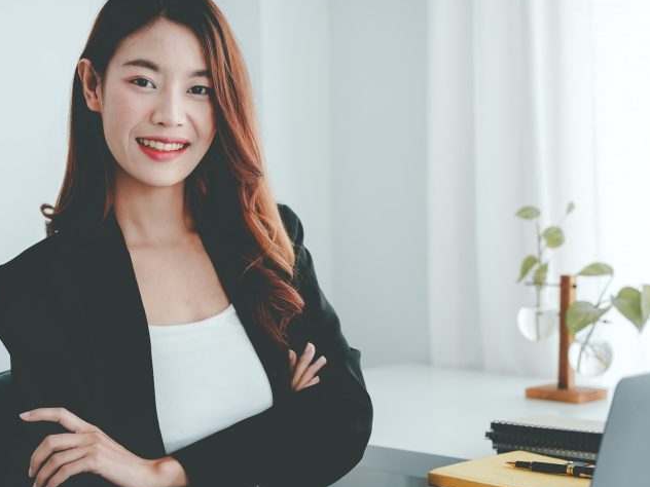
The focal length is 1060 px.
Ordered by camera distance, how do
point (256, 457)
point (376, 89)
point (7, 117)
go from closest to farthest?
point (256, 457)
point (7, 117)
point (376, 89)

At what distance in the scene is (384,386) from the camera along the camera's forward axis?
2521 millimetres

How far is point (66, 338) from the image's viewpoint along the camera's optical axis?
1.65 metres

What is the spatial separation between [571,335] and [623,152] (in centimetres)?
52

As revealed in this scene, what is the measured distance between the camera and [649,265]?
2497 mm

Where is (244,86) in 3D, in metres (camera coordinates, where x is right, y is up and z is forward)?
(-0.14, 0.26, 1.80)

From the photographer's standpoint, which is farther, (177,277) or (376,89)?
(376,89)

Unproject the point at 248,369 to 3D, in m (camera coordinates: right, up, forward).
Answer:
(-0.13, -0.21, 1.74)

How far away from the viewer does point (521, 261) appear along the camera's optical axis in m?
2.71

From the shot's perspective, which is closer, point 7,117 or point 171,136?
point 171,136

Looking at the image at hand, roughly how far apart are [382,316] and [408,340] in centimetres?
11

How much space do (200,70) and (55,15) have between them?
2.94 ft

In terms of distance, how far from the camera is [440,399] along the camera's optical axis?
2.33 metres

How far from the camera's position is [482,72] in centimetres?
273

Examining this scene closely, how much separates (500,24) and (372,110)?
1.61 ft

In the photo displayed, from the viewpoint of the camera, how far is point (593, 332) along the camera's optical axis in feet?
7.95

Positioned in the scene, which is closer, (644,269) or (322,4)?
(644,269)

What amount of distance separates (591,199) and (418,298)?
623 mm

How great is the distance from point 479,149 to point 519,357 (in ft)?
1.78

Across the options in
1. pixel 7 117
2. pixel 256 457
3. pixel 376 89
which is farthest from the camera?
pixel 376 89

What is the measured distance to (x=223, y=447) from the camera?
61.3 inches

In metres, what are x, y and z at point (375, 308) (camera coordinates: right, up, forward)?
(0.15, -0.19, 3.06)

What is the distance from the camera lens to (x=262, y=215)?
188 centimetres
